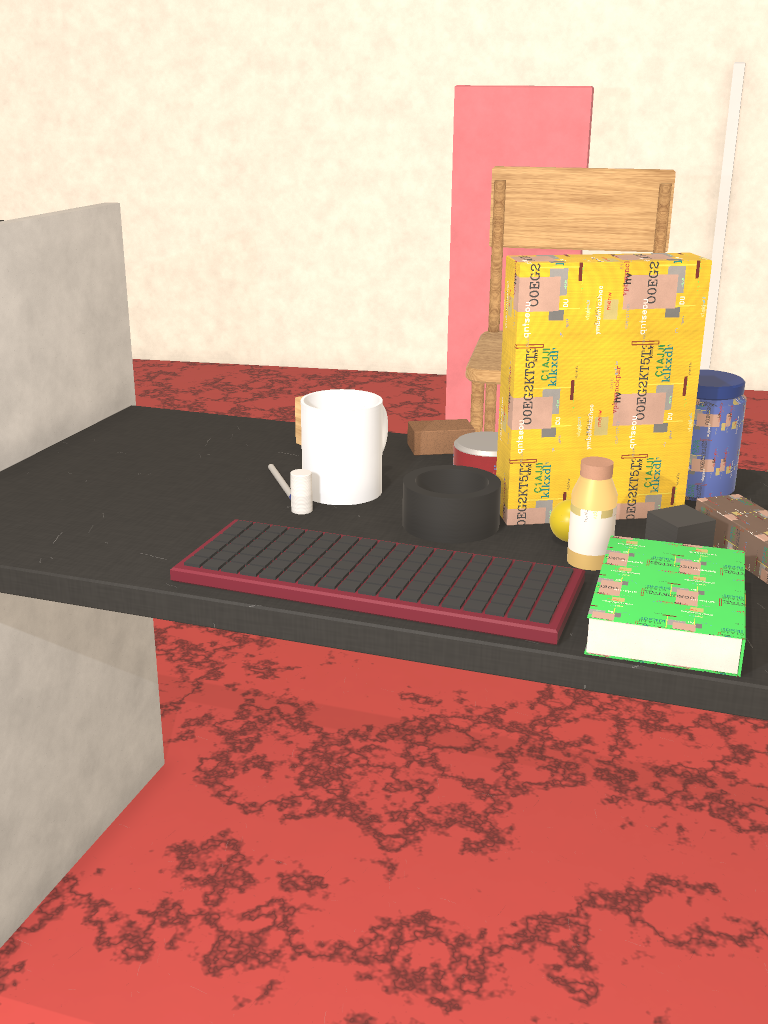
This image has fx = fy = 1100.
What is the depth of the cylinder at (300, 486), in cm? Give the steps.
True size: about 4.7 cm
Edges: (300, 469), (302, 513)
Size in the image = sqrt((302 - 300)^2 + (513 - 469)^2) = 44 px
Depth = focal length * true size / size in the image = 1100 * 4.7 / 44 = 117.5 cm
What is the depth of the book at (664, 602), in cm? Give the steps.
True size: about 11.9 cm
Edges: (594, 592), (744, 614)
Size in the image = sqrt((744 - 594)^2 + (614 - 592)^2) = 152 px
Depth = focal length * true size / size in the image = 1100 * 11.9 / 152 = 86.1 cm
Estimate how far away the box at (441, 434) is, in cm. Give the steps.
True size: about 4.3 cm
Edges: (441, 420), (442, 453)
Size in the image = sqrt((442 - 441)^2 + (453 - 420)^2) = 33 px
Depth = focal length * true size / size in the image = 1100 * 4.3 / 33 = 143.3 cm
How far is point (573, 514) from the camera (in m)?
1.030
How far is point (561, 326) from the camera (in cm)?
106.9
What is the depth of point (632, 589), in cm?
92.0
